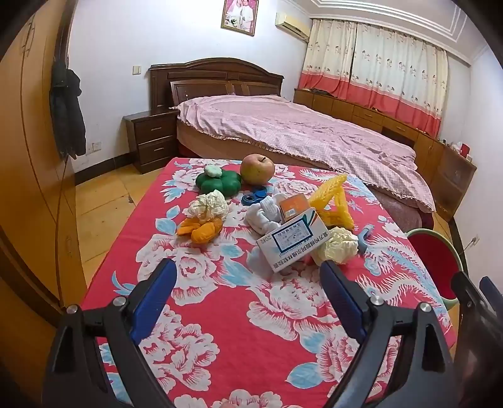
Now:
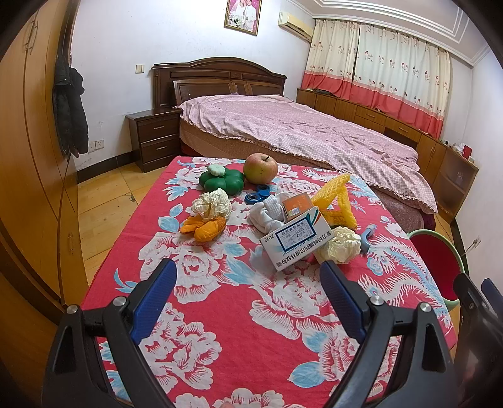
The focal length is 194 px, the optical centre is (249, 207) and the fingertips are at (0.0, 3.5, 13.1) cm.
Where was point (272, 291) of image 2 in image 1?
[269, 292]
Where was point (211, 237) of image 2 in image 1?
[207, 239]
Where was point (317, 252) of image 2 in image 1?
[314, 253]
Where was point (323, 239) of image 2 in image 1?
[320, 240]
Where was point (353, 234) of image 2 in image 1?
[350, 235]
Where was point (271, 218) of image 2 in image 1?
[268, 220]
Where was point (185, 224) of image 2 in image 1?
[182, 226]
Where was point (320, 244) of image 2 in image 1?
[317, 245]
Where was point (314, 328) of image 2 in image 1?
[312, 329]
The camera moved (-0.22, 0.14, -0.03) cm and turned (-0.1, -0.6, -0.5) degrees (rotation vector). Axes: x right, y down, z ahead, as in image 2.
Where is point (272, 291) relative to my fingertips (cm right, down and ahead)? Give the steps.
Match in image 1: (269, 292)
Lens distortion: small
Corrected for the turn = (269, 292) rotated by (0.1, 0.6, 0.5) degrees = (270, 292)
Shift in x = 270 − 272 = -2 px, too small to triangulate
Depth by eye ≈ 22.3 cm
Right of the camera ≈ 2.8 cm
Down from the camera ≈ 10.4 cm
From the fingertips = (right, down, depth) − fingertips = (2.8, 10.4, 22.3) − (0.0, 3.5, 13.1) = (2.8, 6.9, 9.2) cm
If I closed now, would that point be between the fingertips? no
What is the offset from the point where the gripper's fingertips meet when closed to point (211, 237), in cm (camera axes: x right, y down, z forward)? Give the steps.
Match in image 1: (207, 239)
Lens distortion: small
Corrected for the turn = (207, 239) rotated by (0.1, 0.6, 0.5) degrees = (209, 238)
Shift in x = 209 − 211 = -2 px, too small to triangulate
Depth by eye ≈ 26.4 cm
Right of the camera ≈ -5.3 cm
Down from the camera ≈ 4.2 cm
From the fingertips = (right, down, depth) − fingertips = (-5.3, 4.2, 26.4) − (0.0, 3.5, 13.1) = (-5.3, 0.7, 13.3) cm
If I closed now, would that point be between the fingertips? no
